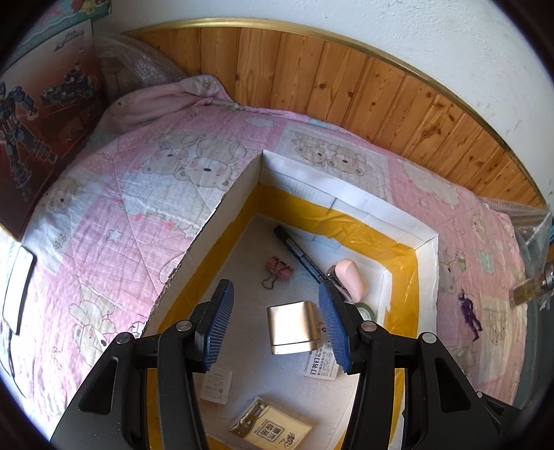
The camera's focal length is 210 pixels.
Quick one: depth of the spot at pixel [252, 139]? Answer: 40.7 cm.
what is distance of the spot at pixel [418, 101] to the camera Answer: 34.4 cm.
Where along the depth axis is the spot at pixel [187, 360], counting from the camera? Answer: 6.1 cm.
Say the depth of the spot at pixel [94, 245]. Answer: 24.5 cm.
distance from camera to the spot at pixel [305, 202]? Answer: 23.7 cm.
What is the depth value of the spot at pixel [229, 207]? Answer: 19.3 cm.
